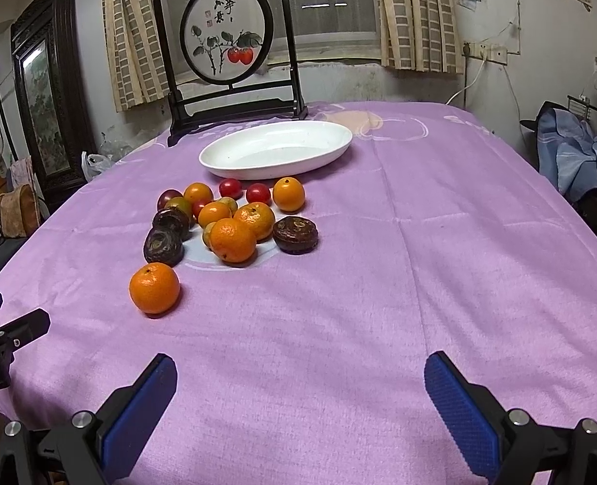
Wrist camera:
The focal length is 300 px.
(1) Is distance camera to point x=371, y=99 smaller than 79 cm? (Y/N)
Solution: N
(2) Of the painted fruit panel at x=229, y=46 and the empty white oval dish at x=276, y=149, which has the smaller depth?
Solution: empty white oval dish
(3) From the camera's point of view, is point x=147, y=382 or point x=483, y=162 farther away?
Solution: point x=483, y=162
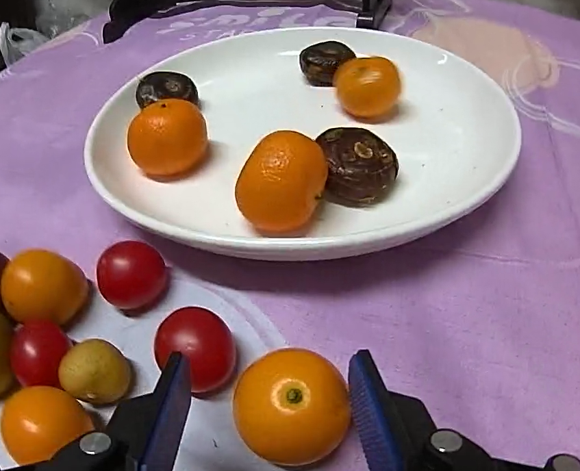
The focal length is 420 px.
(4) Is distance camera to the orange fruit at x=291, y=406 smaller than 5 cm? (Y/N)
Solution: N
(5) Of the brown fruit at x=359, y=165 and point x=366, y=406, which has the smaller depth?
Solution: point x=366, y=406
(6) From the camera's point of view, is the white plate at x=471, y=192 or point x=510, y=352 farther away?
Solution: white plate at x=471, y=192
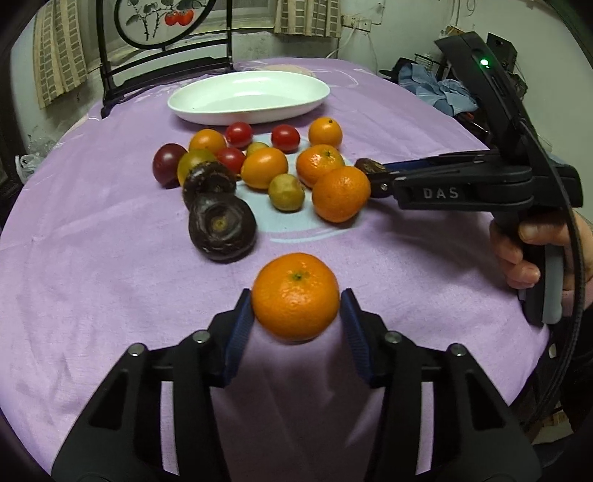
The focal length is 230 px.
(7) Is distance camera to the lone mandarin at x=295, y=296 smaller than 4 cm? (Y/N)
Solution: N
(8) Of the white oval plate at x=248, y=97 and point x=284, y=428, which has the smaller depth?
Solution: point x=284, y=428
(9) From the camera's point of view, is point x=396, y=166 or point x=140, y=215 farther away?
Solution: point x=396, y=166
